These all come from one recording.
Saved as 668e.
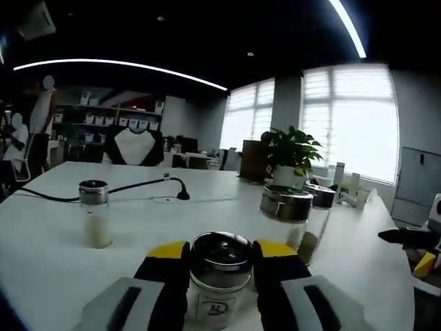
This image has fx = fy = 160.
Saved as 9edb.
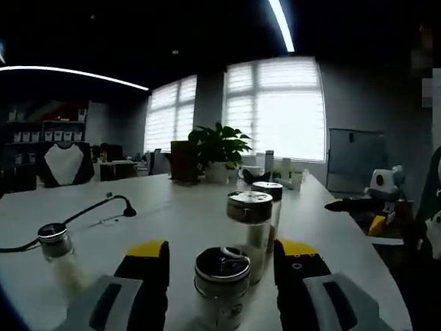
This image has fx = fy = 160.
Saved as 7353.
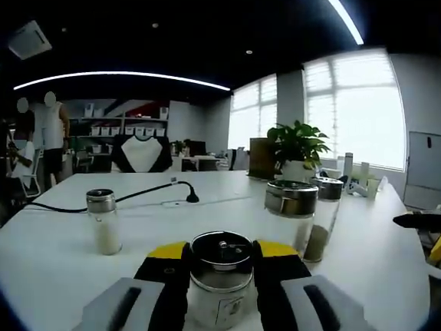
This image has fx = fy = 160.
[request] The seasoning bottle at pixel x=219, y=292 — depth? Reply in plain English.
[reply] It's roughly 8.1 cm from the lens.
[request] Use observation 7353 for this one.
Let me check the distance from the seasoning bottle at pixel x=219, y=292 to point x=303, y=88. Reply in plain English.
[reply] My estimate is 290.2 cm.
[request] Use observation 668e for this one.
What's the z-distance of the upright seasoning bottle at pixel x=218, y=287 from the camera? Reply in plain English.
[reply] Looks like 8.2 cm.
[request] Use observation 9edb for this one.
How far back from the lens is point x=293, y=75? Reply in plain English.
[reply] Depth: 210.1 cm.
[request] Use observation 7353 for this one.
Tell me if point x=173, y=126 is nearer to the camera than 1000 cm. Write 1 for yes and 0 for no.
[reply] 1
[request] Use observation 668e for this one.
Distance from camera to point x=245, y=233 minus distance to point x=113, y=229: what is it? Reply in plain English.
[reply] It's 8.2 cm farther away.
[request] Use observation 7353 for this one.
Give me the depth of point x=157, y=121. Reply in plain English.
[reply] Point x=157, y=121 sits about 438.0 cm away.
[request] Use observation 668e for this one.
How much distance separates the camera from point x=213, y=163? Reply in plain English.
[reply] Close to 283.8 cm.
